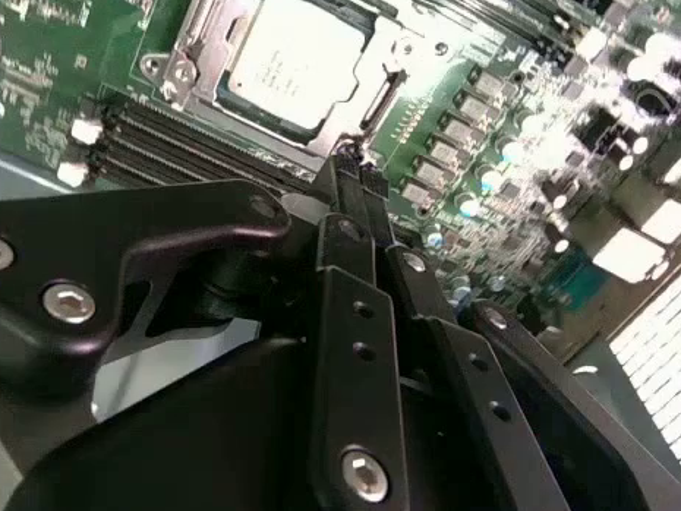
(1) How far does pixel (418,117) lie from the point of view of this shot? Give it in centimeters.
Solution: Somewhere near 22.8 cm.
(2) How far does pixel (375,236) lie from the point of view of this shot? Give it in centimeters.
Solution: Somewhere near 13.5 cm.
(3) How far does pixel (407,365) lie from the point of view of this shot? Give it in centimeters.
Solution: Somewhere near 10.5 cm.
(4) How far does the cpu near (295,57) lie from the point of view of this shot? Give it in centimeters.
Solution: Somewhere near 20.6 cm.
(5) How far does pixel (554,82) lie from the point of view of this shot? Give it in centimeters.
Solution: Somewhere near 22.2 cm.
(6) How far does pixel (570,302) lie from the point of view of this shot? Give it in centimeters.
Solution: Somewhere near 26.9 cm.
